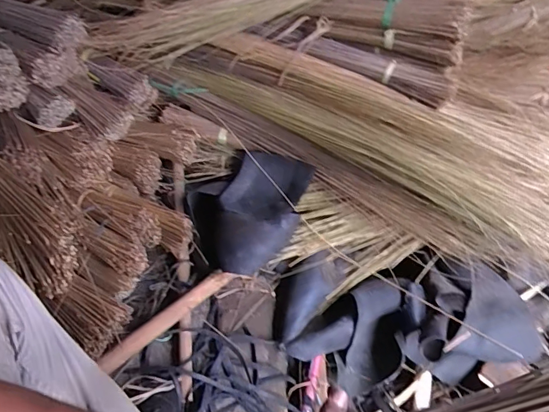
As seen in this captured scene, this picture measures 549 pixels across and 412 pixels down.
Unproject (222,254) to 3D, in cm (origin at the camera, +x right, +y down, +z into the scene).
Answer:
(-9.6, 8.9, 79.6)

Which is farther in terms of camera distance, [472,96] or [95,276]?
[472,96]

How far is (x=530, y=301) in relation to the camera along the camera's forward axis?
0.880m

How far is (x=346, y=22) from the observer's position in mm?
872

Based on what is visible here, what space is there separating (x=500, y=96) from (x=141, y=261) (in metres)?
0.761

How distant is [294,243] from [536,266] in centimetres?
45.1

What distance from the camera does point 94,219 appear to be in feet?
2.469

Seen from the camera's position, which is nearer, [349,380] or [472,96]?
[349,380]

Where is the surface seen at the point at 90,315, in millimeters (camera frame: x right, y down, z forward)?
(-299, 177, 696)

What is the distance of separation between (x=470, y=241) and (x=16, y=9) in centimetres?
88.3

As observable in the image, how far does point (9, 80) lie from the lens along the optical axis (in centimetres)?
65.0

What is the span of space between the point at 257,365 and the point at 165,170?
436mm

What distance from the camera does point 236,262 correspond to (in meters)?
0.770

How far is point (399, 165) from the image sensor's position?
2.671ft

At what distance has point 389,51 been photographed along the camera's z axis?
90.0 centimetres

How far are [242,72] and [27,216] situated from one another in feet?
1.603

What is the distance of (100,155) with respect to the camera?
2.649 feet

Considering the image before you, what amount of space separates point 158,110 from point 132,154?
139 millimetres

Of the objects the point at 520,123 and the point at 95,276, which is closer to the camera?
the point at 95,276

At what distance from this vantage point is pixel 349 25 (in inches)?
34.39

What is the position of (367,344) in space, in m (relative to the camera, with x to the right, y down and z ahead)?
(0.177, 0.263, 0.844)
